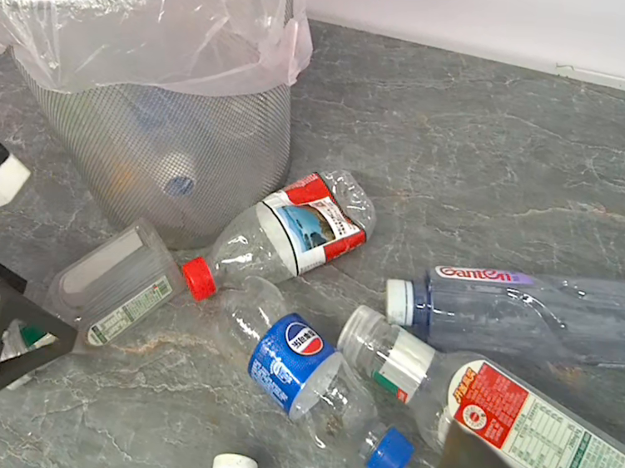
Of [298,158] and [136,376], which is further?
[298,158]

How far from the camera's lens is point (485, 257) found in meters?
0.523

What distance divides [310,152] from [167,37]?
0.290m

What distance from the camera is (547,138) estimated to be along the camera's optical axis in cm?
59.2

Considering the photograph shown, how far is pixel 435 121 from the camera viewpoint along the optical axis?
1.989 feet

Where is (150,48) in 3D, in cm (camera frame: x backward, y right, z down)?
(-31.0, -9.5, -10.2)

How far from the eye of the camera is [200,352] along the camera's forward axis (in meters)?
0.478

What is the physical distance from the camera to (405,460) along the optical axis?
15.71 inches

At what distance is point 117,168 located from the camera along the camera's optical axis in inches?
16.43

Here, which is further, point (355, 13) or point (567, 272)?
point (355, 13)

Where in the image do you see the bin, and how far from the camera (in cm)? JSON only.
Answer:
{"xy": [171, 133], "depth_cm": 39.4}

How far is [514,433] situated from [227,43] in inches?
11.03

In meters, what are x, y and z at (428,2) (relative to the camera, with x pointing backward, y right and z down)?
(-0.659, 0.130, -0.252)

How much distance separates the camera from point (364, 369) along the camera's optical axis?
1.426 ft

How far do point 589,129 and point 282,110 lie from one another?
0.308 metres

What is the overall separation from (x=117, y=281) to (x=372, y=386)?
0.222 meters

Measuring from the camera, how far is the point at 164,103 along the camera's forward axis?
1.197 feet

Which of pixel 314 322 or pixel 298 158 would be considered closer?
pixel 314 322
